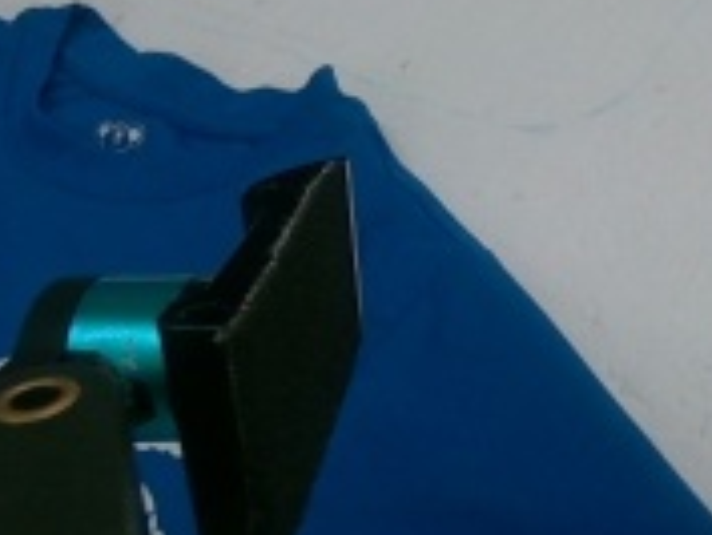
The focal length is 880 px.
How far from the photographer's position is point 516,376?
0.200m

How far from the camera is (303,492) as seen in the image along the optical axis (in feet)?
0.303

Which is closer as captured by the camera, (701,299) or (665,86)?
(701,299)

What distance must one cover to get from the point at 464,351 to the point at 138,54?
0.604 feet

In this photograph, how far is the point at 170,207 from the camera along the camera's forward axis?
10.59 inches

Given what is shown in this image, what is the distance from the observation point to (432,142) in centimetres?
26.7

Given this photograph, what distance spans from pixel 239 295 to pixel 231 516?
1.9 centimetres

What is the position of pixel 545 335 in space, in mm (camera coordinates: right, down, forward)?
(45, 16, 205)

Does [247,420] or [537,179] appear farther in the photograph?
[537,179]

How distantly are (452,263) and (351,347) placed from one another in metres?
0.114

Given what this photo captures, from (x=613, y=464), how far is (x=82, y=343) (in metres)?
0.129

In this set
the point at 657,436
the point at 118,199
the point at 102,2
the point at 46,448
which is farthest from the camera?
the point at 102,2

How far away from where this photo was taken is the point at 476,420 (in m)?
0.196

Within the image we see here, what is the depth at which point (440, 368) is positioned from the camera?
207 millimetres

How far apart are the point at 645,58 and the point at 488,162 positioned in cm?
6.7

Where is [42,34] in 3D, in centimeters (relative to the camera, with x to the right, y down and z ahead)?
(-11.1, -8.5, 33.9)

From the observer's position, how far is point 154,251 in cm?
26.0

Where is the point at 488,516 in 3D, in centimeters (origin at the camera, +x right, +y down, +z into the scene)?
(2.8, 5.2, 18.3)

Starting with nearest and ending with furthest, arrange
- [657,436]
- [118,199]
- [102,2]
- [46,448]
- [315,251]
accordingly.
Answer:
[46,448] → [315,251] → [657,436] → [118,199] → [102,2]

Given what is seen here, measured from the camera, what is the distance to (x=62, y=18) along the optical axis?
1.125 feet

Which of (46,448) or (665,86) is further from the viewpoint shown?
(665,86)

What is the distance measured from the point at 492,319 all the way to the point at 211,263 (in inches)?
3.28

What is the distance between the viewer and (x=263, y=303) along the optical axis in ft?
0.275
